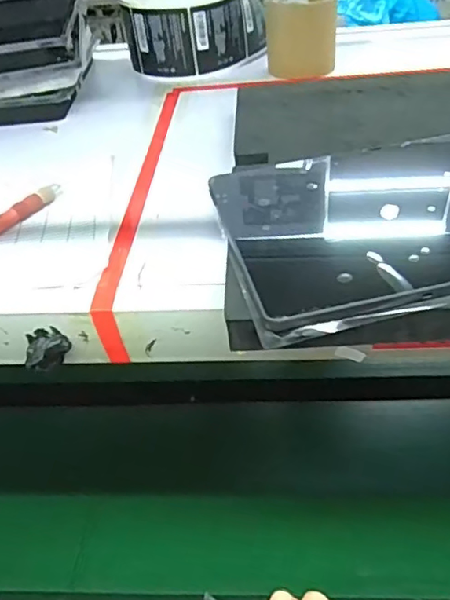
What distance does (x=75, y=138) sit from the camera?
2.075 ft

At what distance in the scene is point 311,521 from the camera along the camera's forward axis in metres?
0.704

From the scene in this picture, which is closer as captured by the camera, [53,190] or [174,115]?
[53,190]

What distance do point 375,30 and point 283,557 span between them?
0.810 meters

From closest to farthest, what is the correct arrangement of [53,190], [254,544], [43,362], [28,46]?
[43,362], [53,190], [28,46], [254,544]

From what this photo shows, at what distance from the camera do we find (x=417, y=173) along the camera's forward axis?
1.259 ft

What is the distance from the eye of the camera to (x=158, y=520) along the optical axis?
738 mm

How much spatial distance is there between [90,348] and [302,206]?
174 millimetres

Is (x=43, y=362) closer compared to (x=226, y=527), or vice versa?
(x=43, y=362)

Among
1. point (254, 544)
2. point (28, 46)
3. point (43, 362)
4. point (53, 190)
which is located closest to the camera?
point (43, 362)

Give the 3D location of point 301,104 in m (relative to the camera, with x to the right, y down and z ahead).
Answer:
(0.077, -0.196, 0.542)

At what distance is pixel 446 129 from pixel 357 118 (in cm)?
8.3

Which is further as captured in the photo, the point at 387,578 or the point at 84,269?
the point at 387,578

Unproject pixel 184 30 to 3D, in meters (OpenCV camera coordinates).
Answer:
(-0.051, -0.341, 0.690)

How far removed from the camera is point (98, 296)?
0.363 meters

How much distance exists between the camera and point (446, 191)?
1.185 feet

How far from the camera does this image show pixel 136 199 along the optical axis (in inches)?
18.53

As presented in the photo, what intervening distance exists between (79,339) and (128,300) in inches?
1.79

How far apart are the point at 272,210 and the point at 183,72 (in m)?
0.446

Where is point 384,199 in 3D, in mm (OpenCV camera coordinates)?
(107, -67, 361)

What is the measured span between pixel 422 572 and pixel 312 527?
14.2 cm

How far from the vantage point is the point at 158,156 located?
54.4 cm

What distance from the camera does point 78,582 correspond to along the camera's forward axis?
67.6 cm
